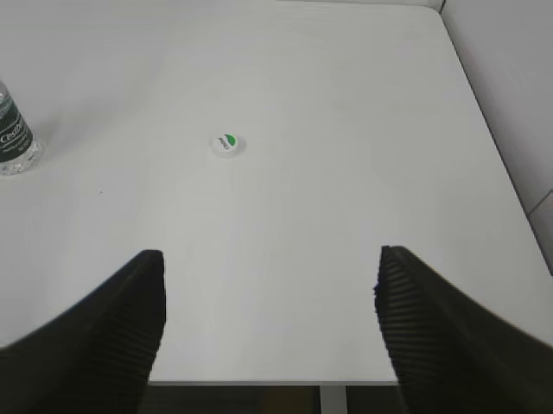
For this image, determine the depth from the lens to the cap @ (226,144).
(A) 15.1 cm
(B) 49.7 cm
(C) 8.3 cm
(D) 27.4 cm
(B) 49.7 cm
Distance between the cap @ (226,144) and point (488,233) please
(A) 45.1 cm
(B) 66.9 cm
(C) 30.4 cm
(C) 30.4 cm
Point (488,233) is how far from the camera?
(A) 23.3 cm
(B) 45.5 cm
(B) 45.5 cm
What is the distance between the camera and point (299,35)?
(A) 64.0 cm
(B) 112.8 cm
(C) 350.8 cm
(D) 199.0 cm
(A) 64.0 cm
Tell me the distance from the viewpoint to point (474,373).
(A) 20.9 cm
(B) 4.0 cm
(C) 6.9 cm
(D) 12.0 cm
(C) 6.9 cm
